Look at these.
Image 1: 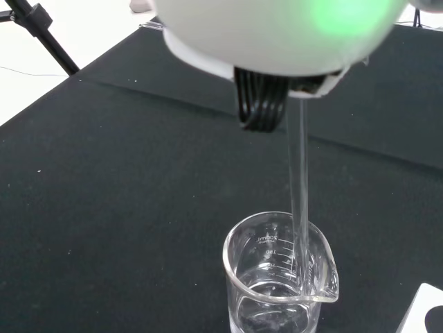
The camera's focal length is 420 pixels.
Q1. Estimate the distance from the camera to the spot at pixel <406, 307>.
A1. I'd say 0.340 meters.

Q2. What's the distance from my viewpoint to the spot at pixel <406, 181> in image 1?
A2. Close to 0.441 meters.

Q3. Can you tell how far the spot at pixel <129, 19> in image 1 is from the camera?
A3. Maybe 2.528 meters.

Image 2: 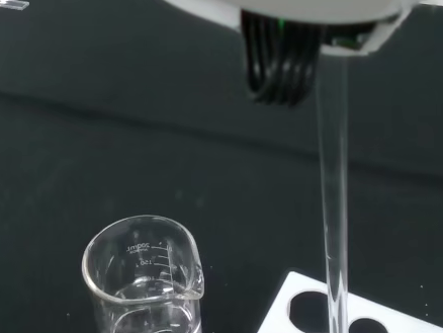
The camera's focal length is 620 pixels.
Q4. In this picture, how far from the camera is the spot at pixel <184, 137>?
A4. Looks like 0.603 meters.

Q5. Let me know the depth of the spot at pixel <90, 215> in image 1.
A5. 0.424 meters from the camera.

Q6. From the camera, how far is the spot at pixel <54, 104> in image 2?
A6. The spot at pixel <54, 104> in image 2 sits about 0.650 meters away.

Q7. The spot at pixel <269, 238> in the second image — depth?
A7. Its depth is about 0.504 meters.

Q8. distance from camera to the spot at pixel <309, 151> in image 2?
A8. 0.585 meters or so.

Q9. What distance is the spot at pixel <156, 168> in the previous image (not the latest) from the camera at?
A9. About 0.469 meters from the camera.

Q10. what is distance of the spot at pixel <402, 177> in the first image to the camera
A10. Its depth is about 0.445 meters.

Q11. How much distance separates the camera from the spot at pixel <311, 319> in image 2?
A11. Looks like 0.344 meters.

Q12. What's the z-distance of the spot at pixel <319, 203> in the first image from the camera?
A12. Maybe 0.422 meters.

